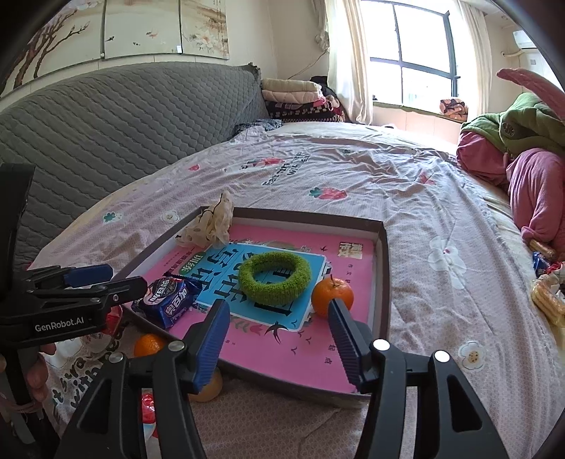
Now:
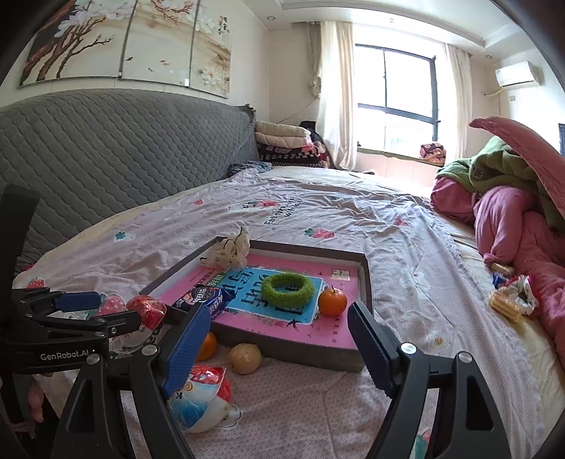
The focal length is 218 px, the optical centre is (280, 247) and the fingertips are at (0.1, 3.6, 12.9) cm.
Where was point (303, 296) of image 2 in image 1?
[289, 290]
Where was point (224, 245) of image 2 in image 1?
[200, 218]
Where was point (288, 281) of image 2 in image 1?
[276, 263]
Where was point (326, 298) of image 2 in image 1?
[321, 293]
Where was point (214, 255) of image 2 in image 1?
[186, 233]
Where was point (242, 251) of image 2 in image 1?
[223, 224]
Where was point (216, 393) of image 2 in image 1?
[152, 433]
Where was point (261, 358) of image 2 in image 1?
[223, 382]
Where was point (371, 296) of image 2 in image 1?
[389, 283]
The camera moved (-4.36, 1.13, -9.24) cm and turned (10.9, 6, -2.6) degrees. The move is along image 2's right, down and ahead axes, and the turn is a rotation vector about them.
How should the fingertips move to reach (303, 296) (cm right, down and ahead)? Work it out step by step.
In image 1: (289, 290)
Lens distortion: small
Without the rotation = (289, 290) rotated by (-10.9, -6, 2.6) degrees = (263, 335)
Parallax in x = 263 − 303 = -40 px
Pixels from centre = 263 − 280 = -17 px
Depth = (focal length × move right − pixels from centre × move ahead) ÷ parallax = (218 × (-4.36) − (-17) × (-9.24)) ÷ (-40) = (-950.48 − 157.08) ÷ (-40) = -1107.56 ÷ (-40) = 27.7 cm
Right of the camera ≈ 2.9 cm
Down from the camera ≈ 6.5 cm
From the fingertips = (right, down, depth) − fingertips = (2.9, 6.5, 27.7) − (0.1, 3.6, 12.9) = (2.8, 2.9, 14.8) cm
Is that point where the fingertips would close? no
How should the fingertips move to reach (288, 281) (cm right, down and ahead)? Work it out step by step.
In image 1: (276, 263)
Lens distortion: small
Without the rotation = (276, 263) rotated by (-10.9, -6, 2.6) degrees = (251, 305)
Parallax in x = 251 − 288 = -37 px
Pixels from centre = 251 − 280 = -29 px
Depth = (focal length × move right − pixels from centre × move ahead) ÷ parallax = (218 × (-4.36) − (-29) × (-9.24)) ÷ (-37) = (-950.48 − 267.96) ÷ (-37) = -1218.44 ÷ (-37) = 32.9 cm
Right of the camera = (x − centre x) × depth ÷ focal length = (288 − 280) × 32.9 ÷ 218 = 1.2 cm
Down from the camera = (y − centre y) × depth ÷ focal length = (281 − 247) × 32.9 ÷ 218 = 5.1 cm
From the fingertips = (right, down, depth) − fingertips = (1.2, 5.1, 32.9) − (0.1, 3.6, 12.9) = (1.1, 1.5, 20.0) cm
Is that point where the fingertips would close? no
